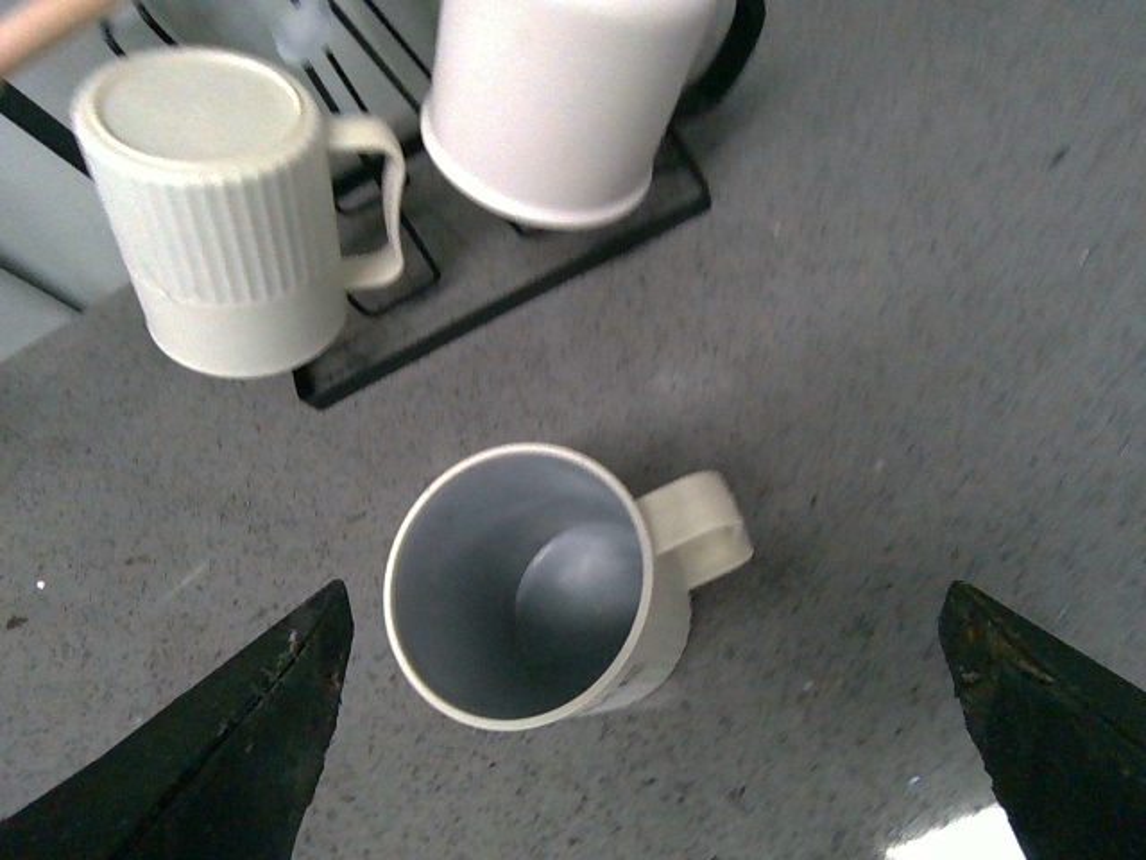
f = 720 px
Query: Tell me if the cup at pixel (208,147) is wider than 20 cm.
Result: No.
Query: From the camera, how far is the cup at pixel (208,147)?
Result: Approximately 23.0 cm.
